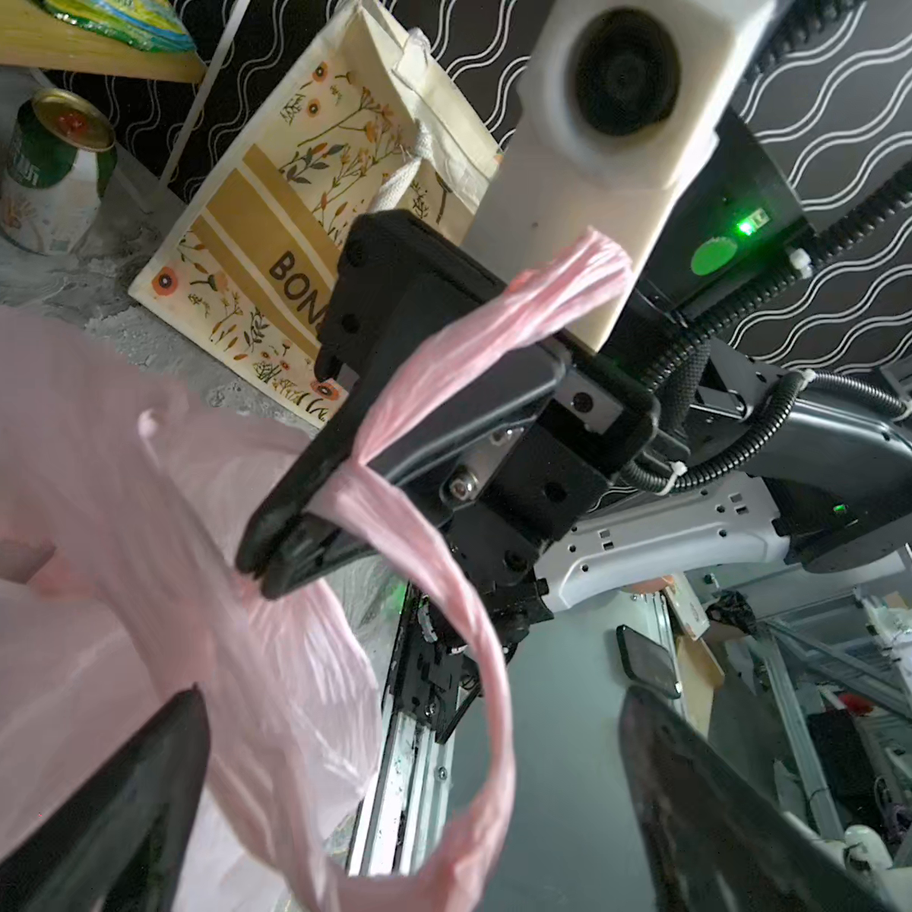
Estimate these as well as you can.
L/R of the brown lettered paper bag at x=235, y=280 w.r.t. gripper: left
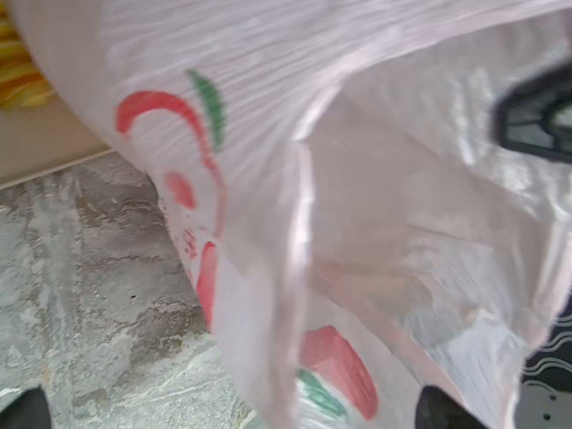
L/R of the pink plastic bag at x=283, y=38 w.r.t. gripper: right
